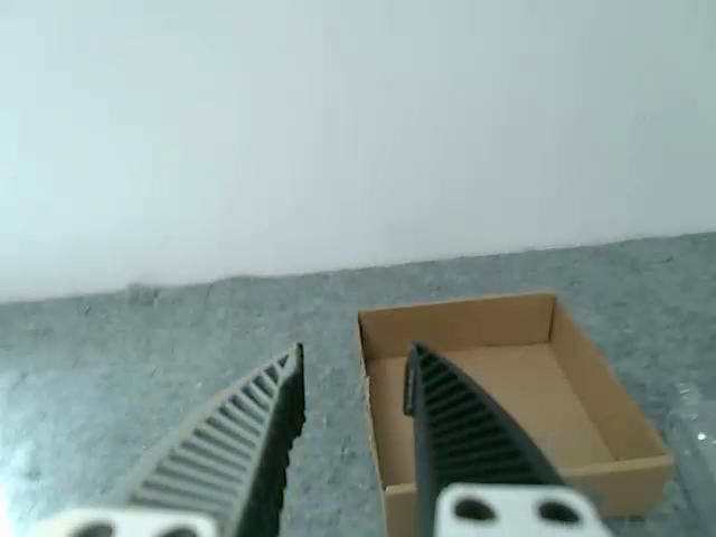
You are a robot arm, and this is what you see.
[request] The white wall at (336, 134) or the box at (503, 392): which one is farther away from the camera?
[reply] the white wall
[request] please estimate depth for pixel (623, 412)
(in cm) A rough figure will do.
[reply] approximately 38 cm
[request] Give the depth of pixel (238, 152) relative to the camera. (in cm) A rough figure will do.
[reply] approximately 52 cm
